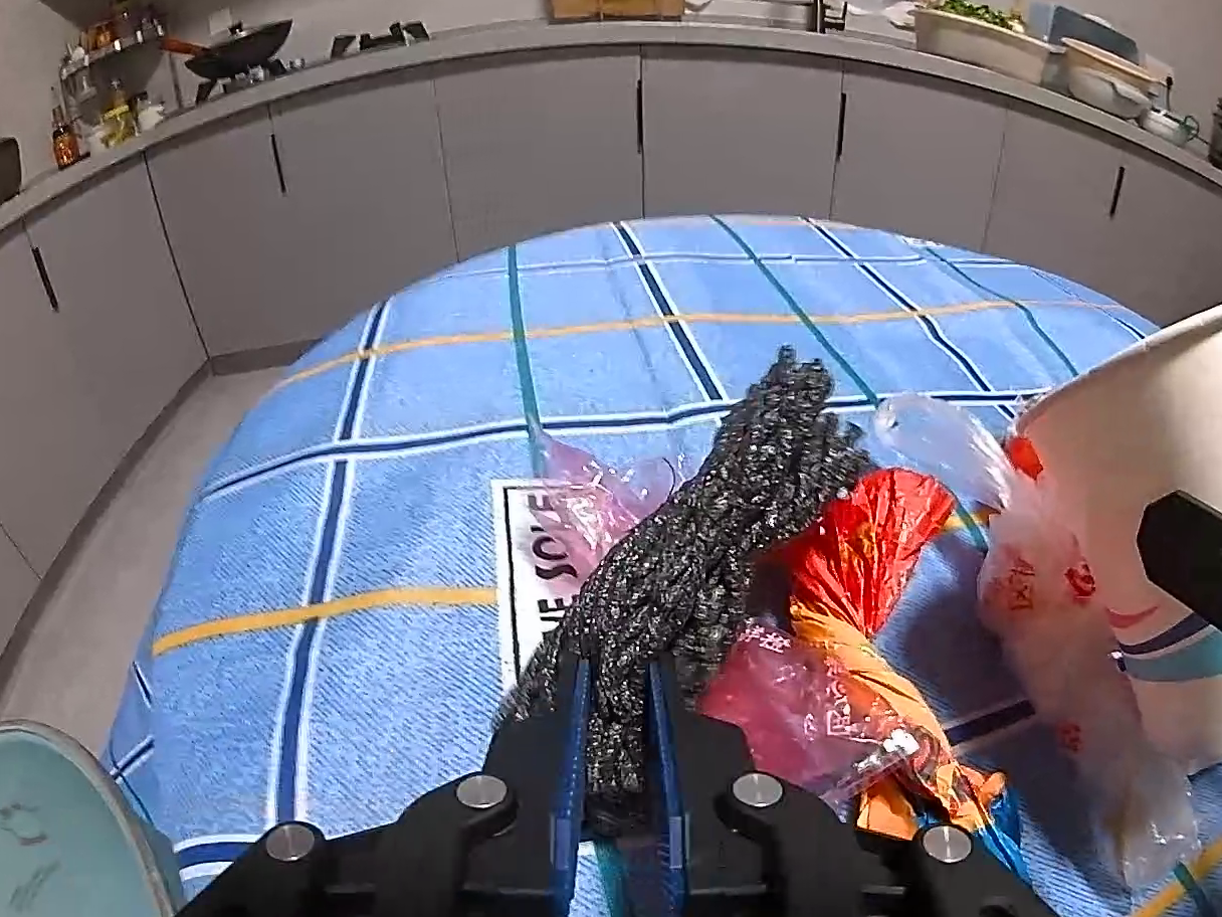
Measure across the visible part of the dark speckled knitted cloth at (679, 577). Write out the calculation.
Actual size ≈ 3.2 cm
Opposite edges: (622, 539), (744, 620)
Apparent size = √((744 − 622)² + (620 − 539)²) = 146 px
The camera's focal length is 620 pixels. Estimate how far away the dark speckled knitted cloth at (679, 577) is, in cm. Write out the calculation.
Distance = focal length × actual size / apparent size = 620 × 3.2 / 146 = 13.6 cm
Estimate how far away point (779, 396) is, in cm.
14.1
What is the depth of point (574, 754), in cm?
8.8
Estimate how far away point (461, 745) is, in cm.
14.6
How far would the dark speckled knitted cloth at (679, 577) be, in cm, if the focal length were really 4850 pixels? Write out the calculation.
Distance = focal length × actual size / apparent size = 4850 × 3.2 / 146 = 106.3 cm
